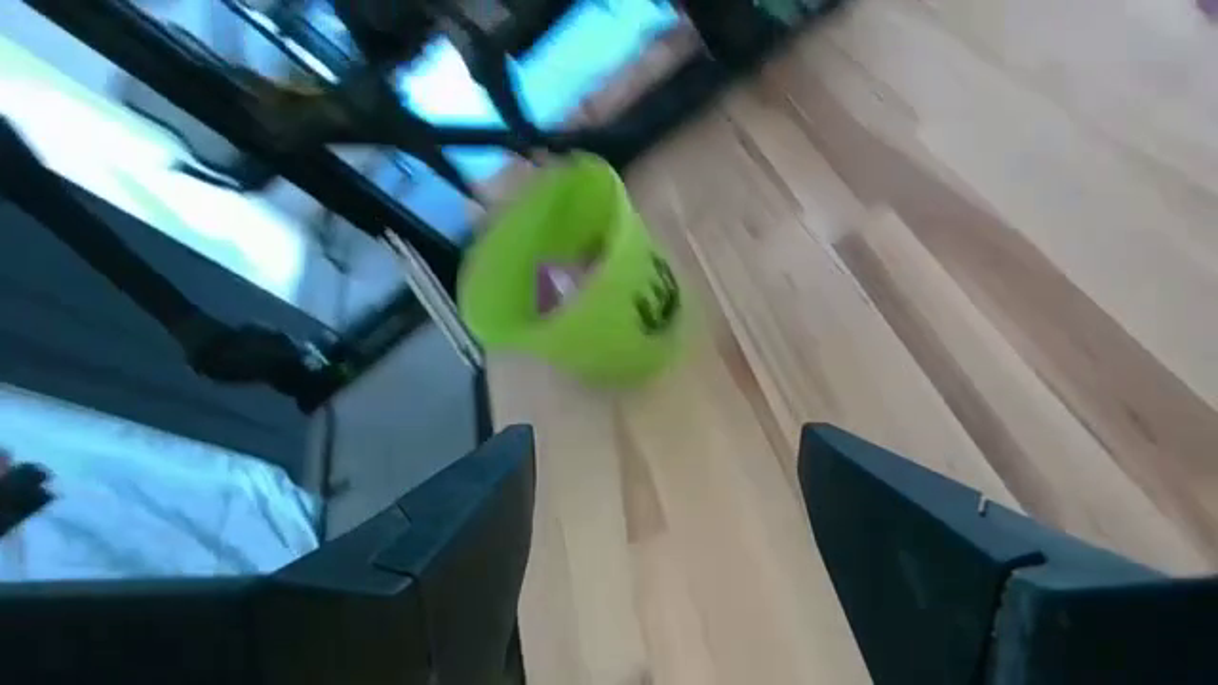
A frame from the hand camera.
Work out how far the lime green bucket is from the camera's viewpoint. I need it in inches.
16.2

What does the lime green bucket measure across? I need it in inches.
5.3

